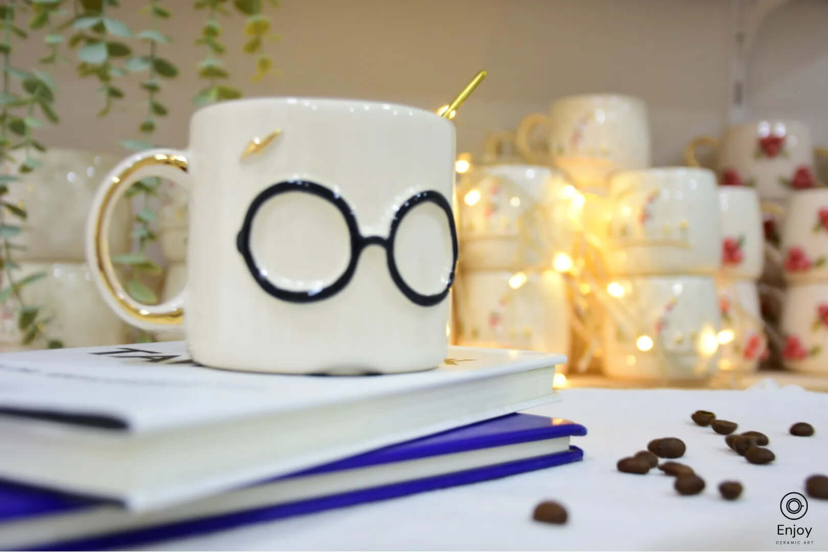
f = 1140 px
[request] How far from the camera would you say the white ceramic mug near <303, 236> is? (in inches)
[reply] 13.8 inches
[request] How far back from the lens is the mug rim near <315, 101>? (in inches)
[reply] 13.9 inches
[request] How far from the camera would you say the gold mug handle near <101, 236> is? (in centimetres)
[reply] 38.2 centimetres
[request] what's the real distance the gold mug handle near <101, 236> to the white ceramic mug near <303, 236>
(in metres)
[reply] 0.078 metres
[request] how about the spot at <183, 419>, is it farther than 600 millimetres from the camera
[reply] Nope
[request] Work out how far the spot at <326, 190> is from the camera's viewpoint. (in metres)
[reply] 0.349 metres
